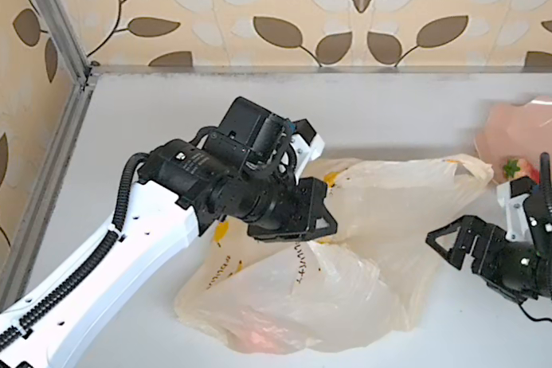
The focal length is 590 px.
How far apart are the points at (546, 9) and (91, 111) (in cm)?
92.0
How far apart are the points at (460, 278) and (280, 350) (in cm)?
31.6
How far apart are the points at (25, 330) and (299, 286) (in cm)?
37.5
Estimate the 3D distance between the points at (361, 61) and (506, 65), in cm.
31.3
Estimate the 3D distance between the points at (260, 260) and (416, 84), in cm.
59.4
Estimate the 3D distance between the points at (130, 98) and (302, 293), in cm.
65.2
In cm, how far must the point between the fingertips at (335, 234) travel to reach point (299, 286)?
8.1
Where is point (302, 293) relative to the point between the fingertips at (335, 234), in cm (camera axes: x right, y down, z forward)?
-4.3, 7.6, 0.5
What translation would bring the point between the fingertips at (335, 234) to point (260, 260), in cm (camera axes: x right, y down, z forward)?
-9.8, 4.0, 2.8
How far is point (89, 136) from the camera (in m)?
1.144
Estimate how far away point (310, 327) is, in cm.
78.0
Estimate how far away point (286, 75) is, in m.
1.224
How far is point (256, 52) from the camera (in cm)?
122.4
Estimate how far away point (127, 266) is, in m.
0.470
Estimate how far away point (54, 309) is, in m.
0.439
